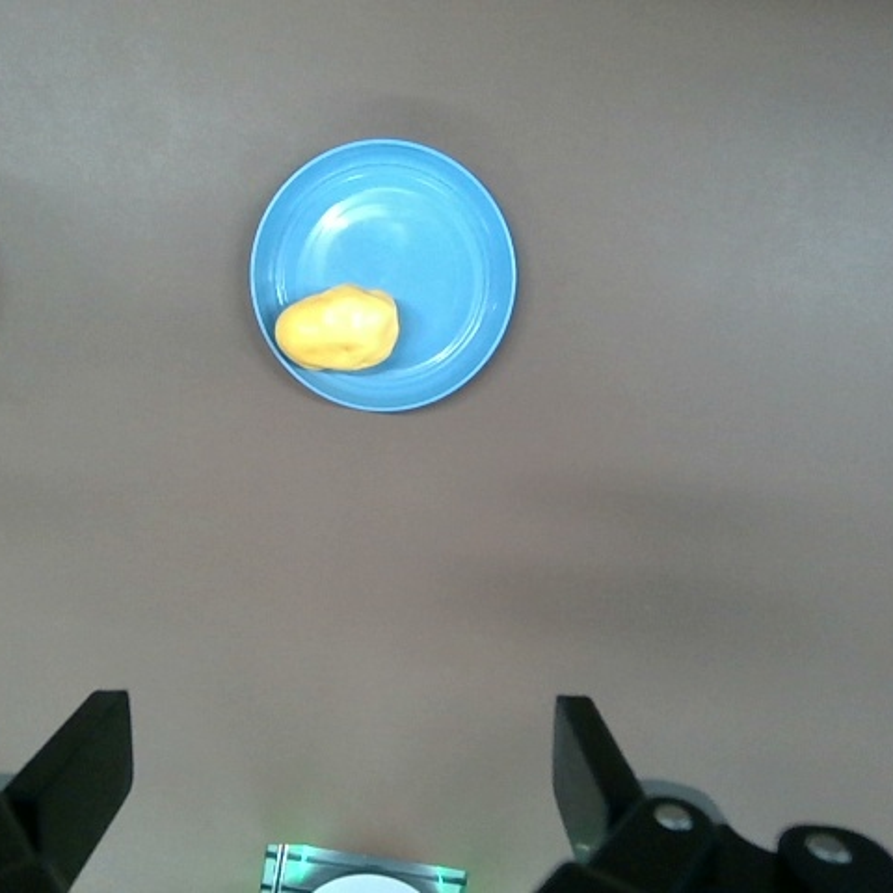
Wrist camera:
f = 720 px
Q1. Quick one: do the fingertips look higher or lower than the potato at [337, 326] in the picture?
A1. lower

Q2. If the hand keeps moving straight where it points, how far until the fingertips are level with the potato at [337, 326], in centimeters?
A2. 36.5

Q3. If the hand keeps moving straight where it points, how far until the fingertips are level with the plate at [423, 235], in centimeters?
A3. 40.9

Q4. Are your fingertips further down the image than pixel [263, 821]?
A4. no

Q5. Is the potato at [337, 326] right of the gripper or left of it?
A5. left

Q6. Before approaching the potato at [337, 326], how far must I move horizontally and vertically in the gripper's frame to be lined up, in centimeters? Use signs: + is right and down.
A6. (-2.8, -10.6)

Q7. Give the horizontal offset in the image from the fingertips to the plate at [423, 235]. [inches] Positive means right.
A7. +1.4

